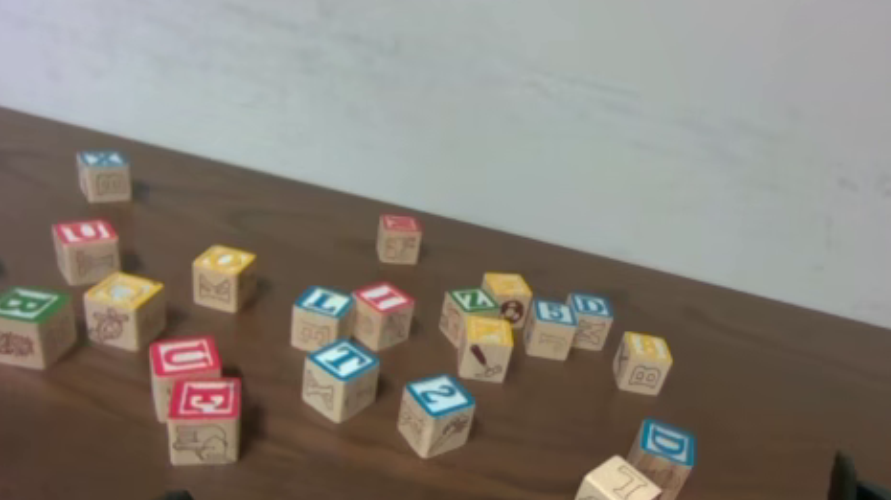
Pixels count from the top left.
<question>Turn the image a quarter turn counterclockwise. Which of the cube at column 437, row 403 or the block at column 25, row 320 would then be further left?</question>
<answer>the block</answer>
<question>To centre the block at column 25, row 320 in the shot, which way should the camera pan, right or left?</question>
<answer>left</answer>
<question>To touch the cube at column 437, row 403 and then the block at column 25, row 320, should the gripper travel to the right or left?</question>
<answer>left</answer>
